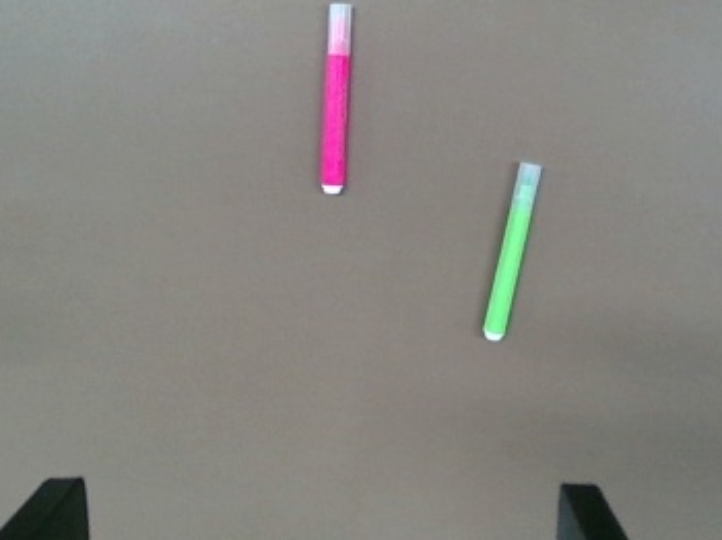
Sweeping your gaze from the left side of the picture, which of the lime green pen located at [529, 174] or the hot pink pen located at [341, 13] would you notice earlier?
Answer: The hot pink pen
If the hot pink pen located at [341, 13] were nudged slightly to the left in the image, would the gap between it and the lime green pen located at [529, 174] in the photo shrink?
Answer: No
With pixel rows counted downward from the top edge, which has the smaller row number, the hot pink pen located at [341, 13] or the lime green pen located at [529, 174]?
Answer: The hot pink pen
